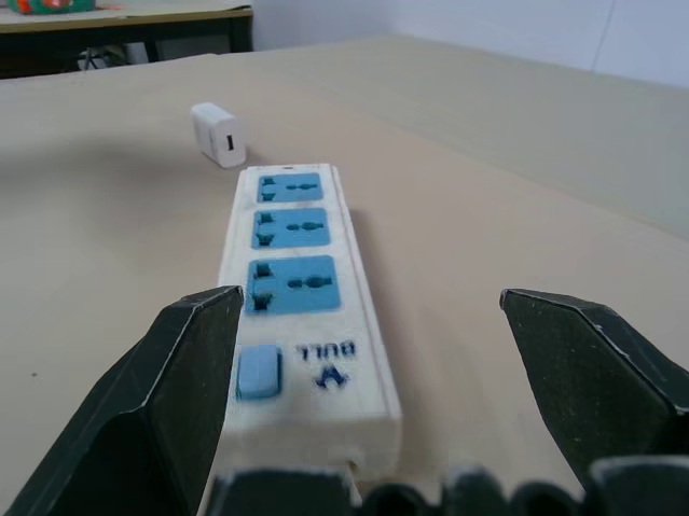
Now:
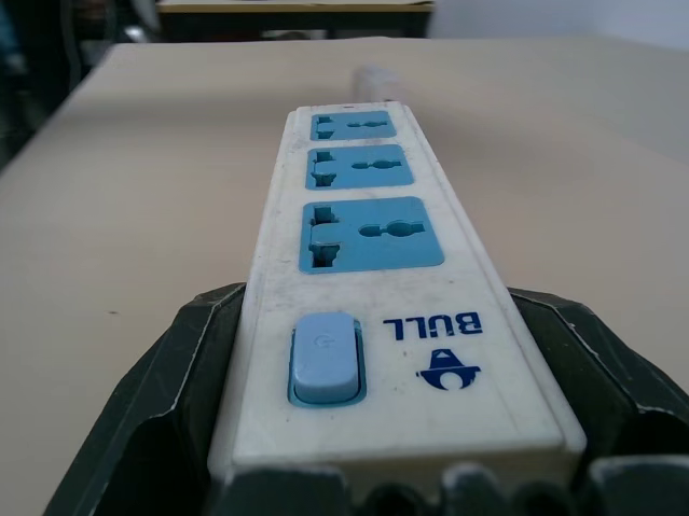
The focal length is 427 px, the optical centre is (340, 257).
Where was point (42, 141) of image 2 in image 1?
out of view
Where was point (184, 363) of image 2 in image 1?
on the gripper
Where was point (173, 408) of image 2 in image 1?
on the gripper
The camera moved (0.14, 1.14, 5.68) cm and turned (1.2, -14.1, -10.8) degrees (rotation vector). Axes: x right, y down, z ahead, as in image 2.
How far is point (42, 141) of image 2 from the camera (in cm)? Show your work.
Same point in image 1: out of view, so can't triangulate
Depth ≈ 26.6 cm
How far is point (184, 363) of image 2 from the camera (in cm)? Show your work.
Same point in image 1: it moves with the camera, so can't triangulate
Depth ≈ 6.3 cm
